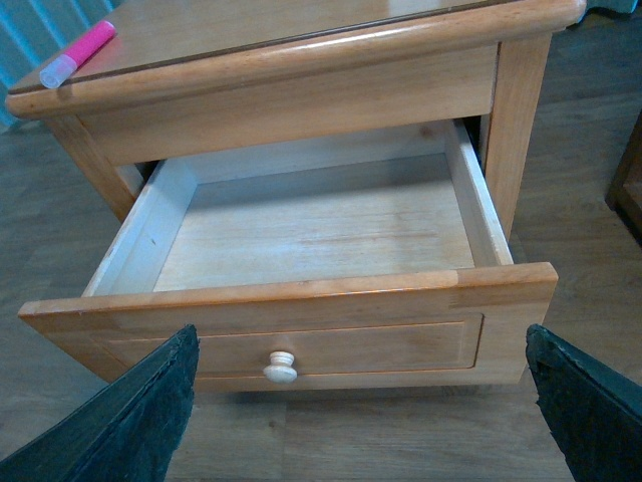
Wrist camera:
For alignment with the drawer @ (302, 342), the direction of travel is left.
The left/right gap between the gripper fingers and the pink marker @ (78, 53) measures 23.4 centimetres to the left.
Seen from the hand camera, aiming at the pink marker @ (78, 53) calls for a shift up.
For the fingertips to be even with the pink marker @ (78, 53), the arm must advance 32.9 centimetres.
